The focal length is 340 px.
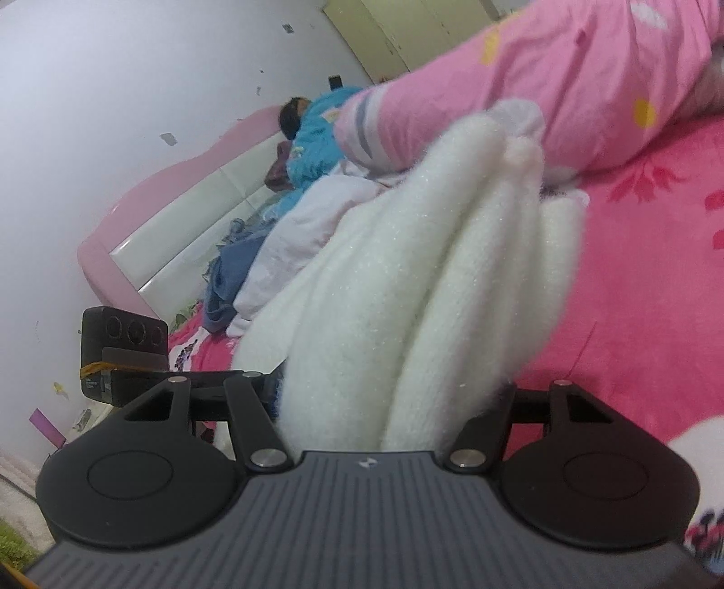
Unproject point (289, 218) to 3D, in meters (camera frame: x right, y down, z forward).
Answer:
(-0.171, -0.138, 0.730)

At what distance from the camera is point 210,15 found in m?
1.424

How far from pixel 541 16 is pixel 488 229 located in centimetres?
68.6

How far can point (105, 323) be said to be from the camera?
0.183m

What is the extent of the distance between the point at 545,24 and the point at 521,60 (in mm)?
119

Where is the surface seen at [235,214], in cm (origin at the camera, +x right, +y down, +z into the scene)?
(-59.6, -29.8, 143.6)

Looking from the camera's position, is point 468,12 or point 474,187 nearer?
point 474,187

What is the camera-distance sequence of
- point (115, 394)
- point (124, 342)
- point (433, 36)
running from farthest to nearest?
point (433, 36) → point (124, 342) → point (115, 394)

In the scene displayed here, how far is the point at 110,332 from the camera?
0.608 ft

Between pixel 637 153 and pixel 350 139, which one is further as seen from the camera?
pixel 350 139

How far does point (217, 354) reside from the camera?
2.439 ft

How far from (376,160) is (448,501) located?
750mm

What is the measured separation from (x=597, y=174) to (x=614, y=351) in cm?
37.1

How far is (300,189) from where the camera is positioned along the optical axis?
113.6cm

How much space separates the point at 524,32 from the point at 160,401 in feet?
2.287

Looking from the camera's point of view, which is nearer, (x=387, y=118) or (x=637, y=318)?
(x=637, y=318)

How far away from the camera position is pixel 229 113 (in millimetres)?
1529

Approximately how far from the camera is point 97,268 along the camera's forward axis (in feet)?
3.394

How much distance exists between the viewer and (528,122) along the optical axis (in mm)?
446

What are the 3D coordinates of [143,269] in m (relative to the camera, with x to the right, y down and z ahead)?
(-0.908, -0.045, 1.161)

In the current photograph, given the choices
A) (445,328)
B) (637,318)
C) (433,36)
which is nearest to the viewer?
(445,328)

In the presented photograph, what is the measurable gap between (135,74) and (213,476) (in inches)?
75.42

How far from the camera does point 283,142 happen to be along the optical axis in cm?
154.6
